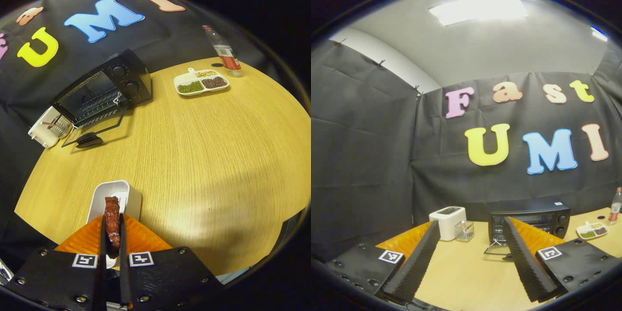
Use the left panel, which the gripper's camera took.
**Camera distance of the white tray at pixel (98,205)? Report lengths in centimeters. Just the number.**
18.6

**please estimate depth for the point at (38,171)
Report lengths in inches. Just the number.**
17.4

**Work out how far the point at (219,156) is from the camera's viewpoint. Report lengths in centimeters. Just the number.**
19.8

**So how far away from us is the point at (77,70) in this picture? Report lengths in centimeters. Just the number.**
51.7

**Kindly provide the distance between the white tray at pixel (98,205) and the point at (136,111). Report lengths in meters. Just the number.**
0.300

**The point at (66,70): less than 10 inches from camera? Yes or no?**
no

